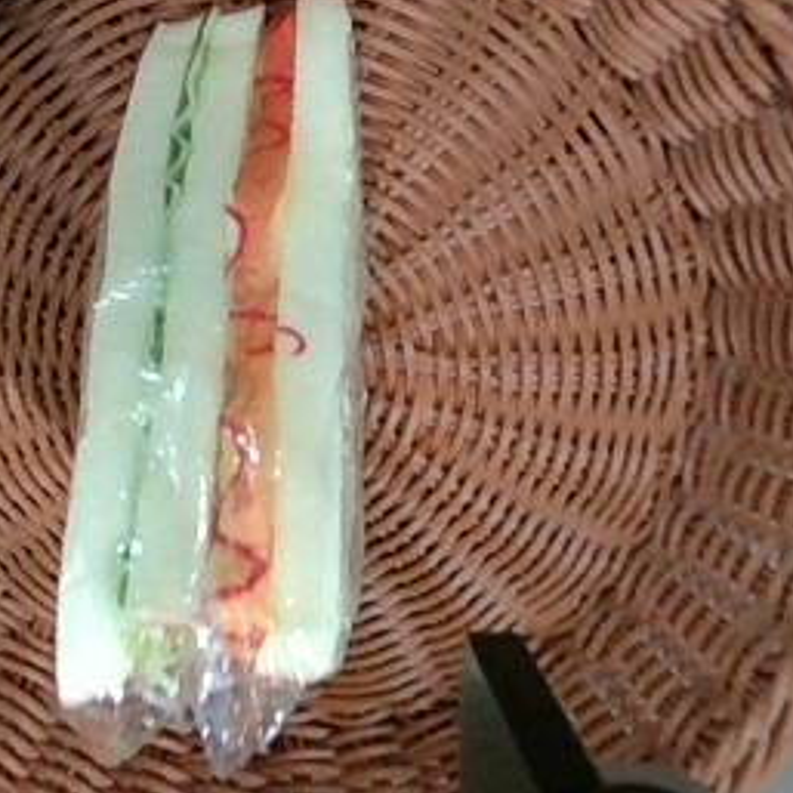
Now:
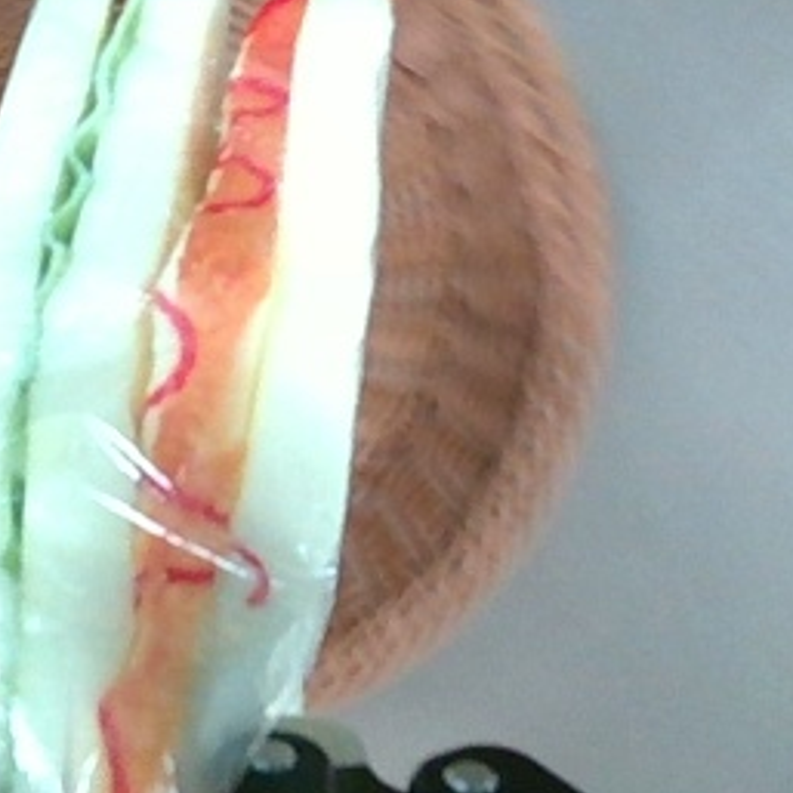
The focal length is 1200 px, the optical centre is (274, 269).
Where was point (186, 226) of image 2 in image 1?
moved
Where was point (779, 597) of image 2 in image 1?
out of view
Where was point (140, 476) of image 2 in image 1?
moved
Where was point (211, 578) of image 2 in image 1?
moved
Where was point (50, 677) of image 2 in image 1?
moved
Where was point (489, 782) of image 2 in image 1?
on the gripper
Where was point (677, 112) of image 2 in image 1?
out of view
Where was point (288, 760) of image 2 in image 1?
on the gripper
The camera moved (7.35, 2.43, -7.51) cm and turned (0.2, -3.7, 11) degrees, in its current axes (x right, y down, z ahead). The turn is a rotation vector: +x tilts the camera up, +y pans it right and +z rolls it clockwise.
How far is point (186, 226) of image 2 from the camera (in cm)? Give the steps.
Match in image 1: it moved, so can't triangulate
Depth ~ 13.9 cm
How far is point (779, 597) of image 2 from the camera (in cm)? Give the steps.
Match in image 1: out of view, so can't triangulate
Depth ~ 39.7 cm
